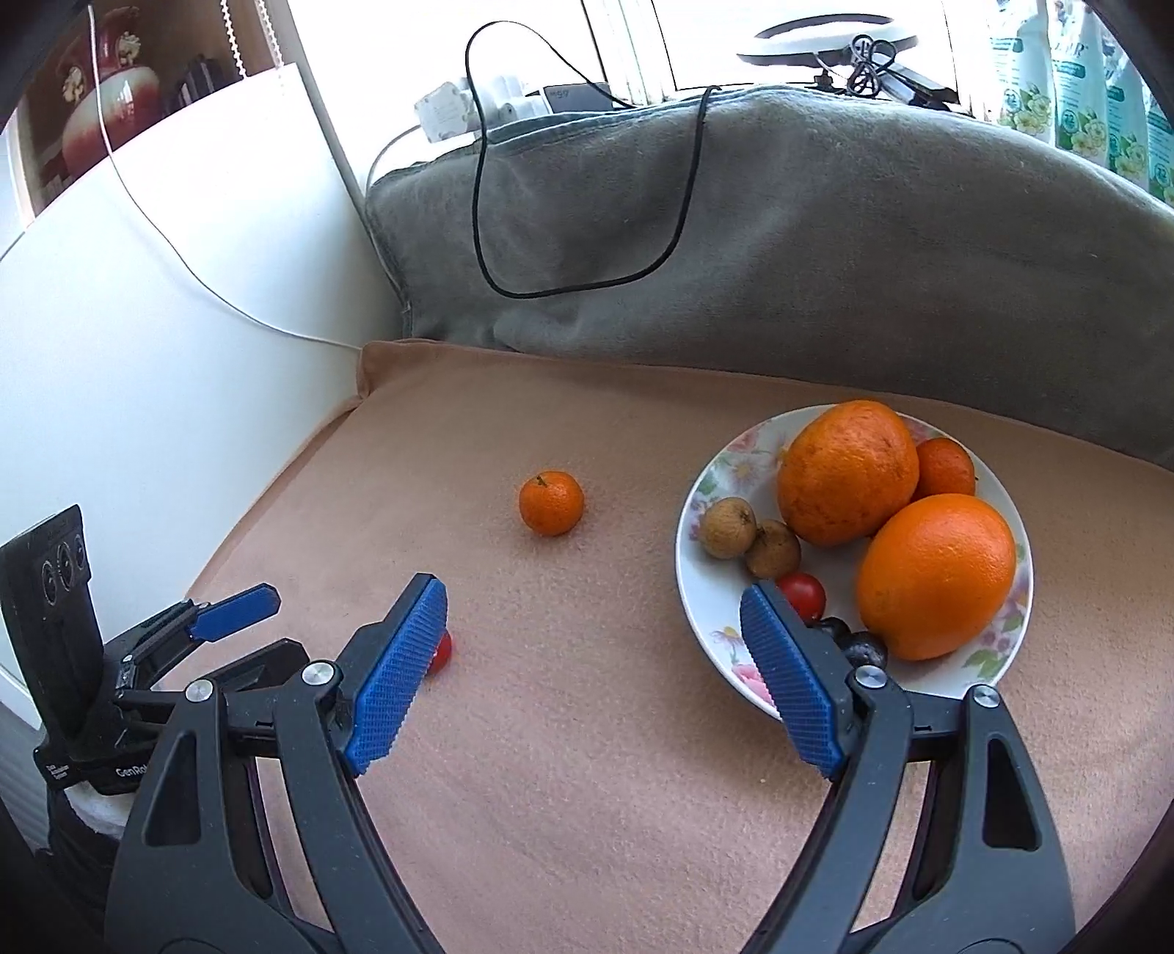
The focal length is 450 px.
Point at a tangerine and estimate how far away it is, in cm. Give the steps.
Location: (548, 498)
Edge pixels: (519, 503), (584, 503)
Span in pixels = 584 − 519 = 65 px
Real span ≈ 3.6 cm
Depth = focal length × real span / span in pixels = 450 × 3.6 / 65 = 24.9 cm
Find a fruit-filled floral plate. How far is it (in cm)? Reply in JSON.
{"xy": [711, 584], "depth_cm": 18.6}
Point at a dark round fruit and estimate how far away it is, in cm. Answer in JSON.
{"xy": [862, 647], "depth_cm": 13.5}
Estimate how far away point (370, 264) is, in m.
0.409
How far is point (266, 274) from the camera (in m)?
0.316
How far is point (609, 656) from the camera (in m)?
0.199
